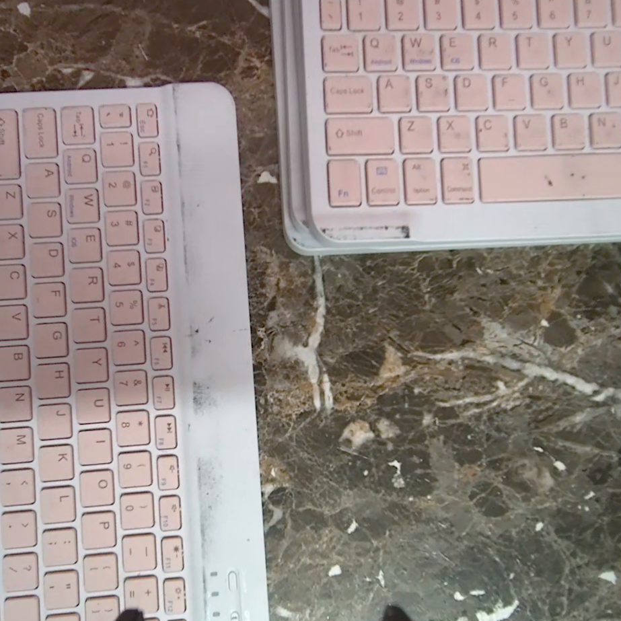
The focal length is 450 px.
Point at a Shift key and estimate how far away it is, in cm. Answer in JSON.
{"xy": [356, 136], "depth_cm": 20.5}
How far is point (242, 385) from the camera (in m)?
0.207
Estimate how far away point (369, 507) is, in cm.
21.1
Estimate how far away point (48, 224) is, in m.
0.204
